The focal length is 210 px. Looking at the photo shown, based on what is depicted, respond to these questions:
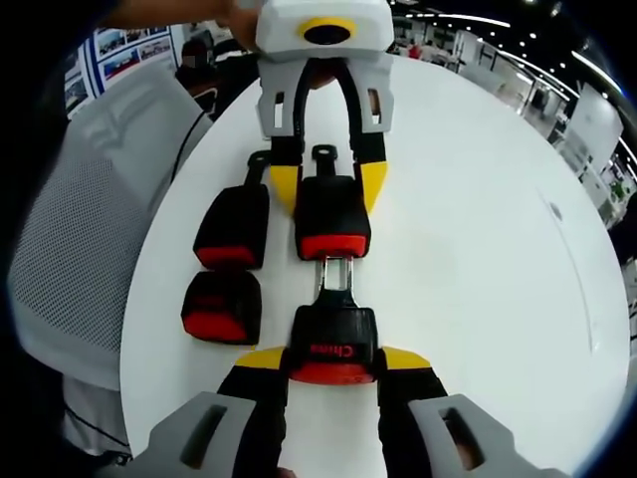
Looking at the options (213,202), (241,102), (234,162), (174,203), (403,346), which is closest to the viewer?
(403,346)

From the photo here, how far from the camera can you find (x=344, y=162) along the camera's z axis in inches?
8.93

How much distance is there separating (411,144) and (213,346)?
32.2 centimetres

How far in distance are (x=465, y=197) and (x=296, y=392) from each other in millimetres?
255

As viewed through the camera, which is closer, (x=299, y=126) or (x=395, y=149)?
(x=299, y=126)

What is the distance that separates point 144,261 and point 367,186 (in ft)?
0.773

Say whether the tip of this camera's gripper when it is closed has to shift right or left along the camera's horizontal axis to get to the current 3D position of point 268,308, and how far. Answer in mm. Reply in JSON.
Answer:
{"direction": "left", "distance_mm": 45}

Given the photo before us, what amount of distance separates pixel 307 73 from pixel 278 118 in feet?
0.139

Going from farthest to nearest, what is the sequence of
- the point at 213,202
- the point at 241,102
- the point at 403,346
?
the point at 241,102 → the point at 213,202 → the point at 403,346

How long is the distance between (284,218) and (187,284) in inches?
4.15

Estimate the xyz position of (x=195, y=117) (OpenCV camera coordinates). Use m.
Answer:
(-0.238, -0.240, 0.280)

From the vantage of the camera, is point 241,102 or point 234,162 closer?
point 234,162

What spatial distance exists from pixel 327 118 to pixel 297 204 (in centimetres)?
21.4

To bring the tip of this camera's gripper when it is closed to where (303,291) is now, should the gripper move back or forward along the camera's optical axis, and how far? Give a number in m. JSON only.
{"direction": "forward", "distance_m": 0.027}

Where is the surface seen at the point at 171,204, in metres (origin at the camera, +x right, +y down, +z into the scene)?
(-0.185, -0.052, 0.203)

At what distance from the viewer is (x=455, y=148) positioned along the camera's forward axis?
0.850 feet

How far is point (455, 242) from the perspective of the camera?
0.173 m

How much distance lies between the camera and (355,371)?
10.0 centimetres

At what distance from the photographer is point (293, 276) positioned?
15.8cm

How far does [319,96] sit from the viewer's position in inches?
13.73

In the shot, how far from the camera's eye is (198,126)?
28.4cm

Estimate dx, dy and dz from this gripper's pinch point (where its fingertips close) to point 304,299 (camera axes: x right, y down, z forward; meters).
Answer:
(-0.019, -0.025, 0.024)

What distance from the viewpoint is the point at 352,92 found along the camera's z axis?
5.07 inches

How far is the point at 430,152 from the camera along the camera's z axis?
246 millimetres

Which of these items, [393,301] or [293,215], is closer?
[393,301]

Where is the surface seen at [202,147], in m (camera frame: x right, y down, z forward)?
(-0.191, -0.155, 0.262)

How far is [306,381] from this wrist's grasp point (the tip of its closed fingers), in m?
0.030
